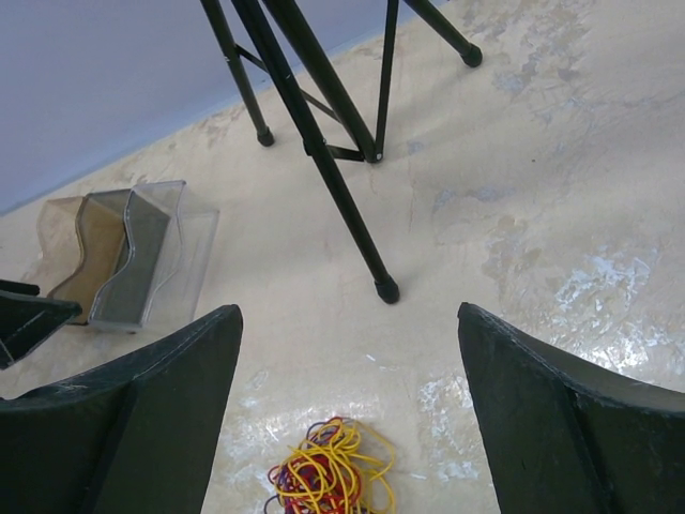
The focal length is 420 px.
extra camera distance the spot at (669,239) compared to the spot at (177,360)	21.4 centimetres
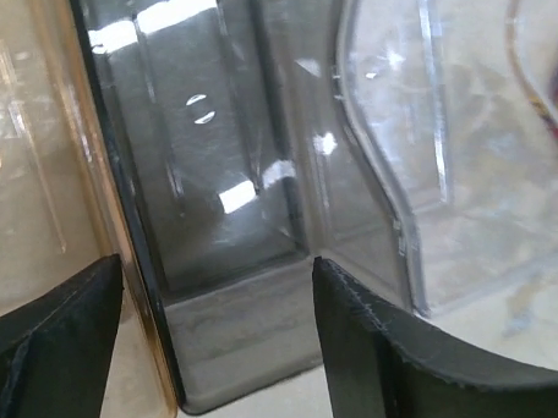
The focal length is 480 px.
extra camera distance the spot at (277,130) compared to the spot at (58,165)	3.0 centimetres
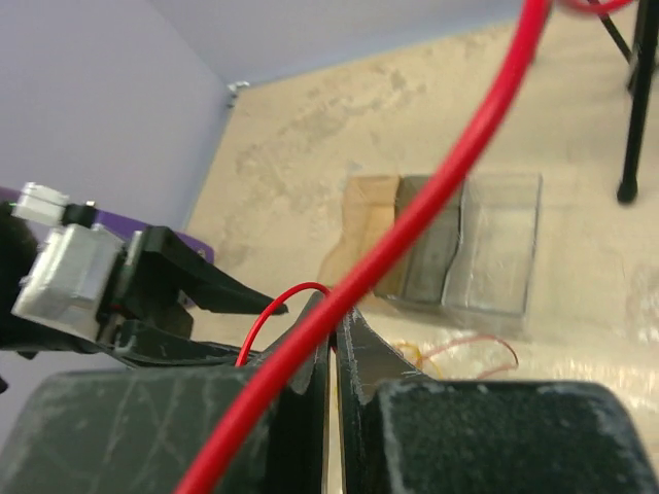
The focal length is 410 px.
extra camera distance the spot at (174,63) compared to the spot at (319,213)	20.0 centimetres
